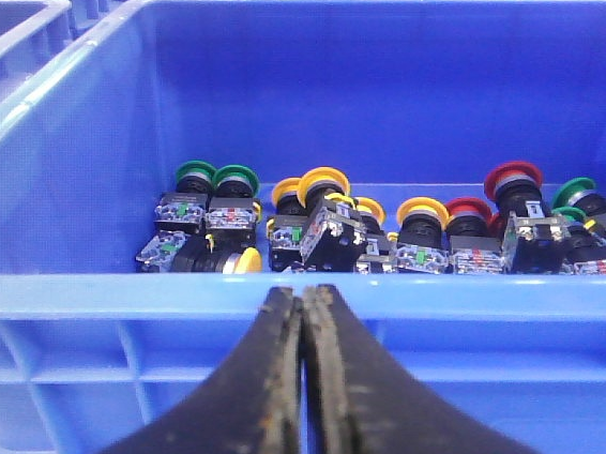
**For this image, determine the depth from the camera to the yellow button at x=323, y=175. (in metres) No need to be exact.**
around 0.39 meters

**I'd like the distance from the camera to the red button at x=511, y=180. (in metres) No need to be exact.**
around 0.36 meters

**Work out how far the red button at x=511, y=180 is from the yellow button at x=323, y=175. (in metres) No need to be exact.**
around 0.13 meters

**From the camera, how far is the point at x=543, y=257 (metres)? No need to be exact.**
around 0.33 meters

